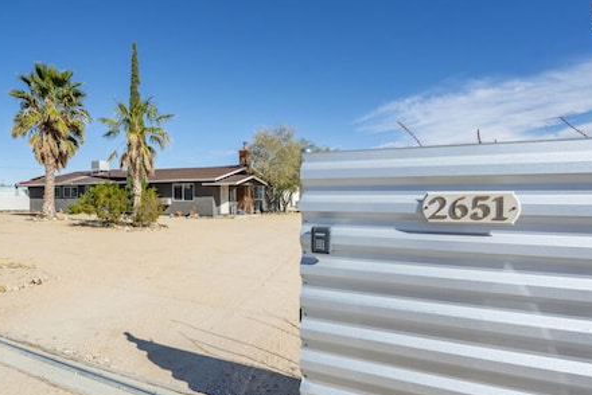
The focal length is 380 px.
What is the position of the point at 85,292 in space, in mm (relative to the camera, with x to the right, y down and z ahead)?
(-3513, 1581, 6143)

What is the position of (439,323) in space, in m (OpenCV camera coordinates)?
(0.64, 0.57, 1.79)

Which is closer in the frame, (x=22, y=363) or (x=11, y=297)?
(x=22, y=363)

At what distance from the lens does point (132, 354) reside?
3806mm

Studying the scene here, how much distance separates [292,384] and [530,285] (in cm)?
236

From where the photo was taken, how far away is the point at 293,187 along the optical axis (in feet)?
110

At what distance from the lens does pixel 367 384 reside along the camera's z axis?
6.39 ft

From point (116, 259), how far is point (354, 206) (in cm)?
909

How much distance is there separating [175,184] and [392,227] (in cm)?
2674

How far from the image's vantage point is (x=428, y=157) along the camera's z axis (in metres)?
1.83

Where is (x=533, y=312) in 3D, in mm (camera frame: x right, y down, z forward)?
(959, 469, 1651)

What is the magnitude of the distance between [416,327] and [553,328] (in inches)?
20.6

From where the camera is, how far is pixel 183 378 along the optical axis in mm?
3346

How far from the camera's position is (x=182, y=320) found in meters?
5.01

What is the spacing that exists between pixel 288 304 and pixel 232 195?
895 inches

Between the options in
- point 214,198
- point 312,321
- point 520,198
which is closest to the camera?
point 520,198

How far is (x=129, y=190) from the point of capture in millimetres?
20639

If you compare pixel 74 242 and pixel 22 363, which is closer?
pixel 22 363

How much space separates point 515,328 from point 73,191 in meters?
32.9

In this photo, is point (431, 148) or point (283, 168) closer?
point (431, 148)

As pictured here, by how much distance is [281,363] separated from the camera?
3.81 metres

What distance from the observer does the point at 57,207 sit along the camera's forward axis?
95.8 feet

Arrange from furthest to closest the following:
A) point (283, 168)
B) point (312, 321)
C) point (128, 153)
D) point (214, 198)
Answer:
point (283, 168) > point (214, 198) > point (128, 153) > point (312, 321)
